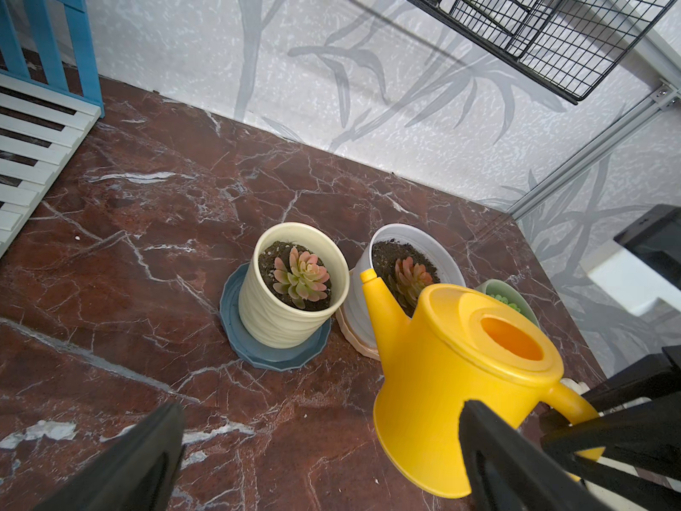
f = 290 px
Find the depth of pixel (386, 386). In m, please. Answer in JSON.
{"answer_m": 0.247}
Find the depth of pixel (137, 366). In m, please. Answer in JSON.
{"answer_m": 0.257}
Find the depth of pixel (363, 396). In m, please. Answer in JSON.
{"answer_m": 0.352}
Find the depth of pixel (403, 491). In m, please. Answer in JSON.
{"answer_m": 0.317}
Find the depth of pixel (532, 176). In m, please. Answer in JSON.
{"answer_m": 0.821}
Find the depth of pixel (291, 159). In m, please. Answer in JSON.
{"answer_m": 0.531}
